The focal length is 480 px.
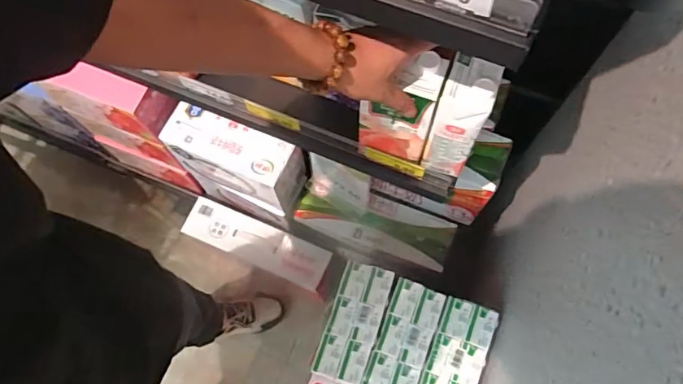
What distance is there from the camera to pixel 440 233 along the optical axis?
3.437 ft

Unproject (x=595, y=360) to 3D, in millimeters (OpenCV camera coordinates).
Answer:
(228, 151, 430)

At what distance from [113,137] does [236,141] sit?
385 mm

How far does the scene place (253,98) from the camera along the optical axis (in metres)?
0.728

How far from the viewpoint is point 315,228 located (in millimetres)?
1082

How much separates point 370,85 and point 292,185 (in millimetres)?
591

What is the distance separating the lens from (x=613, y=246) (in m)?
0.487

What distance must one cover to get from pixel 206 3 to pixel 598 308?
17.58 inches

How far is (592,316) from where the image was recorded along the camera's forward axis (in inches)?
18.40

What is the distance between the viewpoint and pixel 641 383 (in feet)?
1.149

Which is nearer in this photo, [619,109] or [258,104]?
[619,109]

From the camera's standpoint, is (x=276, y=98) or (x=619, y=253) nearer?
(x=619, y=253)

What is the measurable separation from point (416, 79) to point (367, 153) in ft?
0.572

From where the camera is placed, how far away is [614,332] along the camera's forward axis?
41.8 cm

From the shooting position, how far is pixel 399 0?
0.406 meters

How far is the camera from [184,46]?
1.295 ft

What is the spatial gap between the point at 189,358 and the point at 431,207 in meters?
0.750

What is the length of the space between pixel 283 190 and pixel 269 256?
18.4 centimetres

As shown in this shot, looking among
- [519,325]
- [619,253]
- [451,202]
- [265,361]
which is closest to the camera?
[619,253]

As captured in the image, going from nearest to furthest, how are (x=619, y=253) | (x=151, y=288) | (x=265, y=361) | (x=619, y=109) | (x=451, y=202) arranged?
1. (x=619, y=253)
2. (x=151, y=288)
3. (x=619, y=109)
4. (x=451, y=202)
5. (x=265, y=361)

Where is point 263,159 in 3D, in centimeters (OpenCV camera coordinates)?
(-15.3, -6.5, 94.7)

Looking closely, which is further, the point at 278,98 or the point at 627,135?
the point at 278,98

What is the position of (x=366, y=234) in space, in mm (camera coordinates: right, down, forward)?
(54, 93, 1042)
